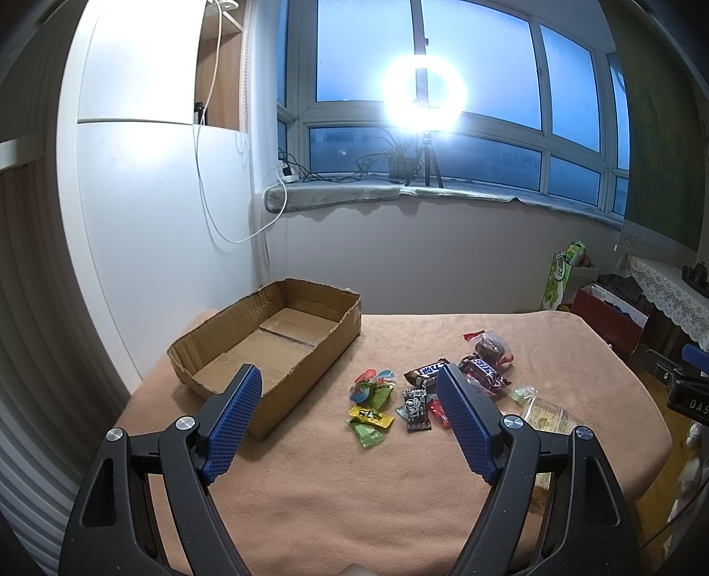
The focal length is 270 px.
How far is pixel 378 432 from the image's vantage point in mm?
267

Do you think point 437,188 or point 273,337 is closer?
point 273,337

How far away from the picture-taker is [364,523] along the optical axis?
0.176 meters

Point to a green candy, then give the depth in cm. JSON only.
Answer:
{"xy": [367, 438], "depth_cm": 25.9}

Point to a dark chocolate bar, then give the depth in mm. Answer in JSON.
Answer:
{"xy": [427, 370], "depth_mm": 327}

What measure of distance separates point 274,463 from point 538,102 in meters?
2.182

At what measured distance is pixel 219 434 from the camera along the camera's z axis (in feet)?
0.229

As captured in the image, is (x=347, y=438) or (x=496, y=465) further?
(x=347, y=438)

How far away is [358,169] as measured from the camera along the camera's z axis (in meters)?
1.221

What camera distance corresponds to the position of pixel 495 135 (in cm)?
127.9

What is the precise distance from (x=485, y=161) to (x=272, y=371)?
166.9 centimetres

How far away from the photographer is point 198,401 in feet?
0.982

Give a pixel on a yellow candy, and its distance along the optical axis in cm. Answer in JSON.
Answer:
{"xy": [370, 417], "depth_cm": 28.1}

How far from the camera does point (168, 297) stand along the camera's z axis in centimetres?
41.6

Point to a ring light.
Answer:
(422,92)

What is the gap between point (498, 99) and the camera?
46.74 inches

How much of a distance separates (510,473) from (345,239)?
32.81 inches

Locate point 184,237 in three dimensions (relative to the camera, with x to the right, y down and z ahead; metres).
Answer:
(-0.325, -0.116, 0.458)

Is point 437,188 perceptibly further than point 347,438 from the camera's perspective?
Yes

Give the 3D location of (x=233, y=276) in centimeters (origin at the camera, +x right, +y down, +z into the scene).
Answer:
(-31.6, -5.5, 70.0)

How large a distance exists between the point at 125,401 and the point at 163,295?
7.85 inches

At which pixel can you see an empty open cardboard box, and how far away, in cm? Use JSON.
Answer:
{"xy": [275, 341], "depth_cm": 41.5}
